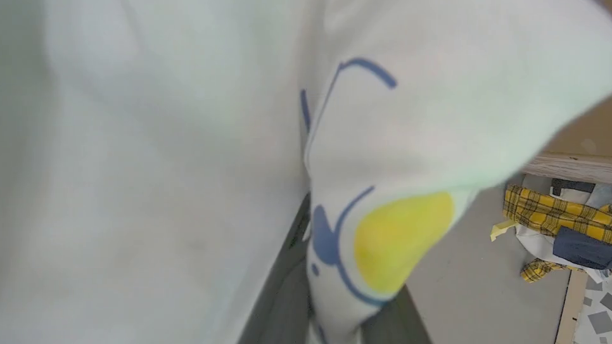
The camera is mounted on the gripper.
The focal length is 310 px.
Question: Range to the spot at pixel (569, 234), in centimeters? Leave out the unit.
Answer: 82.9

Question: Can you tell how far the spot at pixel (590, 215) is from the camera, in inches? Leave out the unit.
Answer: 31.0

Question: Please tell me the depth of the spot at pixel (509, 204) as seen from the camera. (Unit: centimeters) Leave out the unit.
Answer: 97.3

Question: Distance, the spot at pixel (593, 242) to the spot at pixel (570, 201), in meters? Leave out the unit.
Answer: 0.130

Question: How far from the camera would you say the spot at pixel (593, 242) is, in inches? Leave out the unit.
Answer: 31.8

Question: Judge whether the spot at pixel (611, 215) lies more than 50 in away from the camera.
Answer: nope

